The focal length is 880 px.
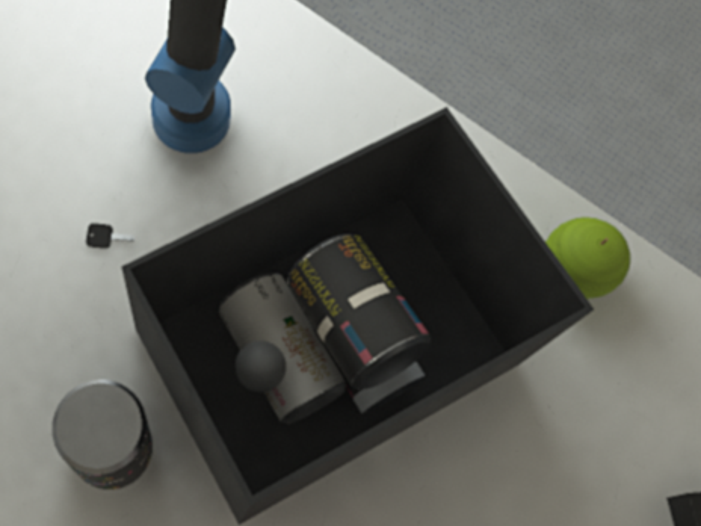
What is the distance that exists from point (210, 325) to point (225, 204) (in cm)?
12.7

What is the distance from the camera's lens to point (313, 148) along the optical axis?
2.983 ft

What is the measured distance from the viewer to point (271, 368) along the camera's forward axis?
72.0cm

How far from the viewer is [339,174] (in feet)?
2.406

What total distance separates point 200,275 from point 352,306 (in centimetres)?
14.6

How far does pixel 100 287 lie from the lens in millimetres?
820

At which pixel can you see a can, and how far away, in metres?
(357, 312), 0.701 metres

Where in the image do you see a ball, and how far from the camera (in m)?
(260, 366), 0.717 m

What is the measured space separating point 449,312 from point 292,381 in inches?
7.48

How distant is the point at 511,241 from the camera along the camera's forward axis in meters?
0.753

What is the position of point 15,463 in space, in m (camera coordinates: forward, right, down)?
(0.751, -0.294, 0.178)

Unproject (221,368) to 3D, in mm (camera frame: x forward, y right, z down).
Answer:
(810, -119, 97)

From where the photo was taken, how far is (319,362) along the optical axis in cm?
76.3

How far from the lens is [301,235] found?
0.822 meters

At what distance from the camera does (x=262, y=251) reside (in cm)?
80.0
